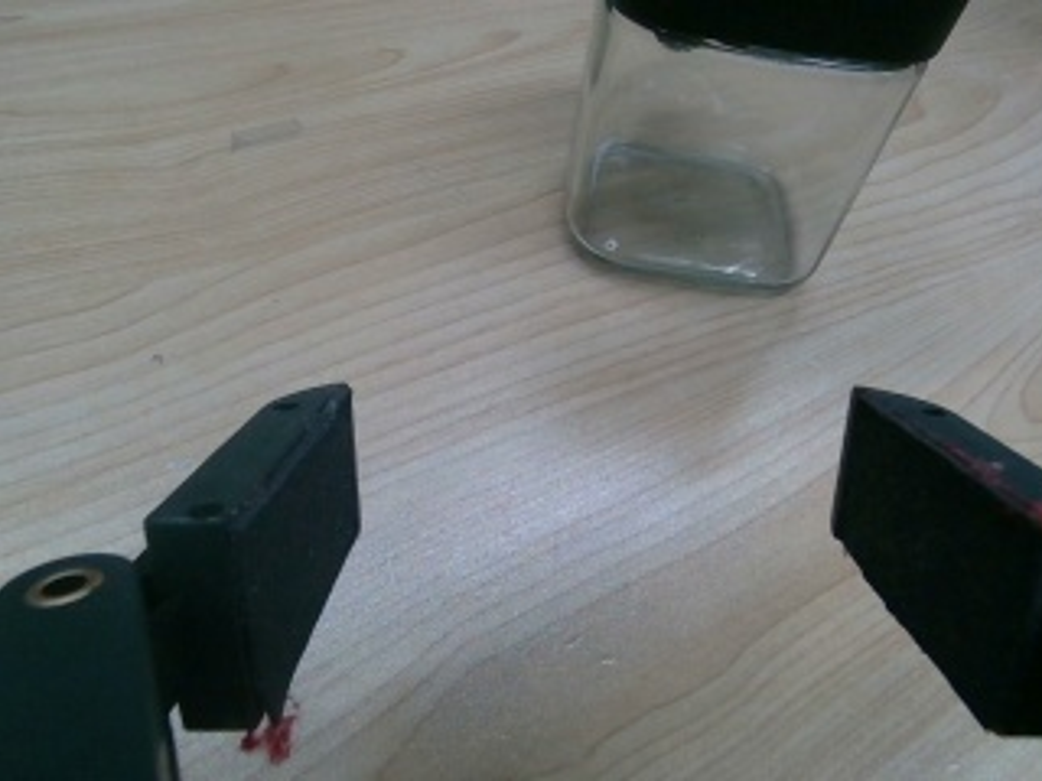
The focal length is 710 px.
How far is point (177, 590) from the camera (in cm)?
6.5
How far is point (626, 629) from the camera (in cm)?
13.3
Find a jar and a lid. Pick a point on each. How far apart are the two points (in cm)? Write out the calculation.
Jar: pixel (744, 89), depth ~ 15.5 cm
Lid: pixel (874, 30), depth ~ 14.3 cm
Difference across the image ~ 2.4 cm
Depth difference = 15.5 - 14.3 = 1.2 cm
Distance = sqrt(difference across the image**2 + depth difference**2) = sqrt(2.4**2 + 1.2**2) = 2.7 cm
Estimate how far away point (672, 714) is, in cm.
12.4
